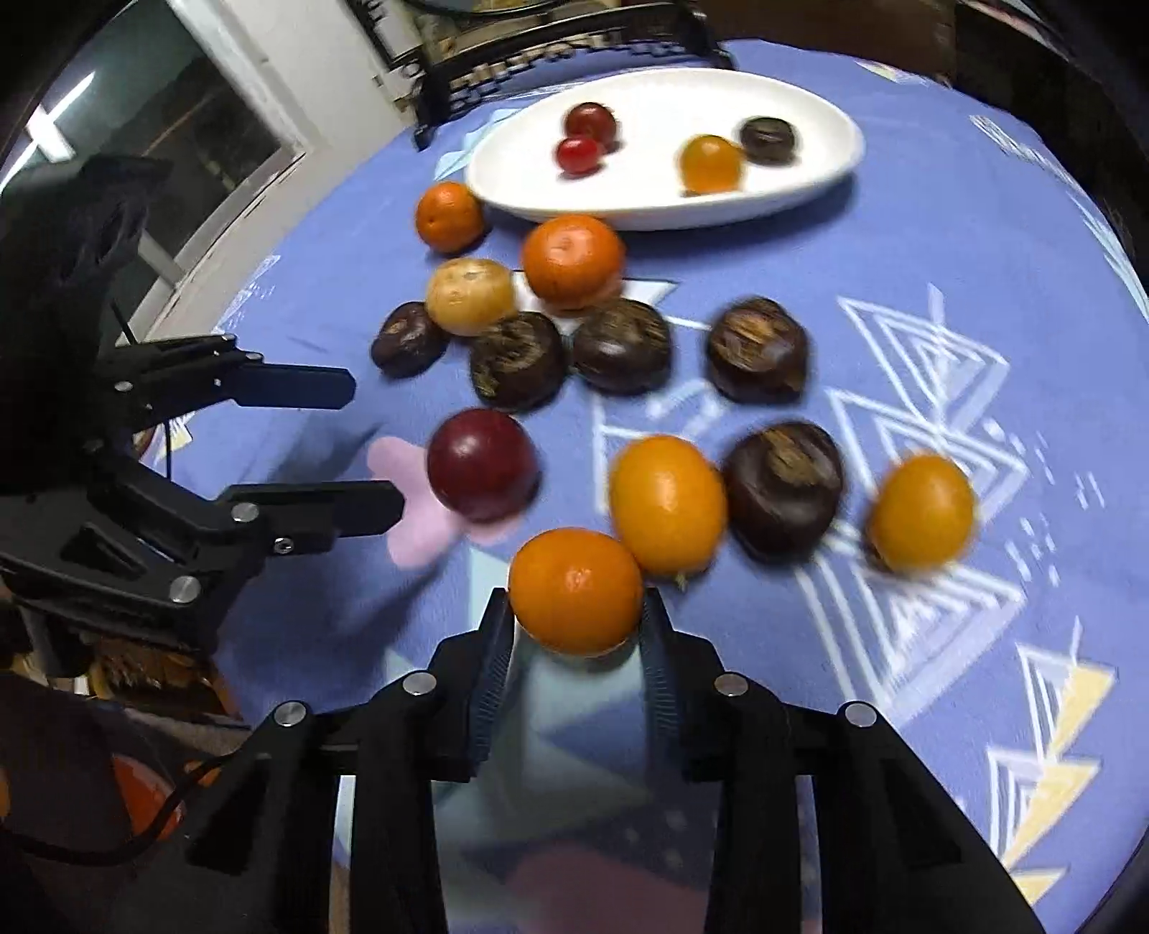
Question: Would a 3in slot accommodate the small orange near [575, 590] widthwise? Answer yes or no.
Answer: yes

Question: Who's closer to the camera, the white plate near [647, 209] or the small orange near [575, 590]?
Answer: small orange

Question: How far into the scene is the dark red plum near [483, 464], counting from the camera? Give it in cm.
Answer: 14.0

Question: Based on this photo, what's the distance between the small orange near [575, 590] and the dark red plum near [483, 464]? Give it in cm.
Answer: 5.7

